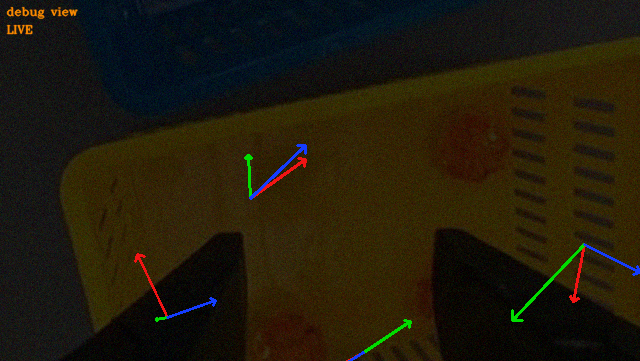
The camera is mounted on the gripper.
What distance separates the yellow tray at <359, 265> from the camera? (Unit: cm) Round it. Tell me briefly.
It's about 23 centimeters away.
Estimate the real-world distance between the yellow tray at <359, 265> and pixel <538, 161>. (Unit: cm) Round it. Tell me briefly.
Roughly 7 centimeters in a straight line.
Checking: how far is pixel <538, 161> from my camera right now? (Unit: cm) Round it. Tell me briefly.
23 centimeters or so.
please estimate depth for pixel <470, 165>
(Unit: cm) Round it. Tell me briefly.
Looks like 23 centimeters.
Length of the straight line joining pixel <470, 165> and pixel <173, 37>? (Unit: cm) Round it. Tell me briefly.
It's about 11 centimeters.
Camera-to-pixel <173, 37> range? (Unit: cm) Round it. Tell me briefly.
Close to 17 centimeters.
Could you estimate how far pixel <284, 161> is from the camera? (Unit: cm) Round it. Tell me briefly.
It's about 21 centimeters away.
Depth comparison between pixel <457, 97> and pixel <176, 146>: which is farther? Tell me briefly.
Pixel <457, 97> is deeper.
